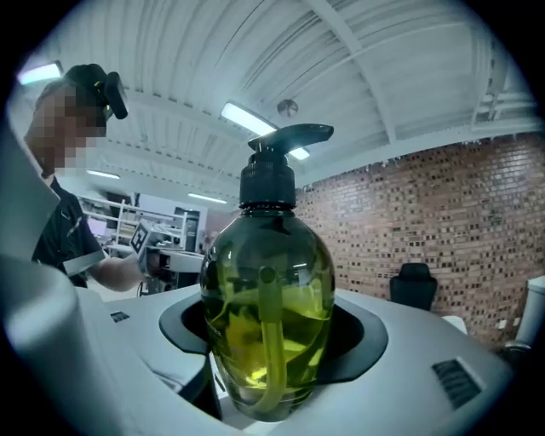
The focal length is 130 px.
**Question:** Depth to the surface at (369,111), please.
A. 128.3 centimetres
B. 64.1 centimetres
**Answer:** A

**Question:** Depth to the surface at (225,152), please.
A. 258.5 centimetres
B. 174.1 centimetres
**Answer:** A

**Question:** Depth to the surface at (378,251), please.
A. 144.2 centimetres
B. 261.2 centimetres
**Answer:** A

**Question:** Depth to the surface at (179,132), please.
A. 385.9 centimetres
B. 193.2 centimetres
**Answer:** B

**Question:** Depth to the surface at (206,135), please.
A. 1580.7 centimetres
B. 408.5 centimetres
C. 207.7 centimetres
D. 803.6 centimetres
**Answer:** C

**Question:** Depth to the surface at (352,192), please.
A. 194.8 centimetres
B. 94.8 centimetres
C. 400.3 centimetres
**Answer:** A

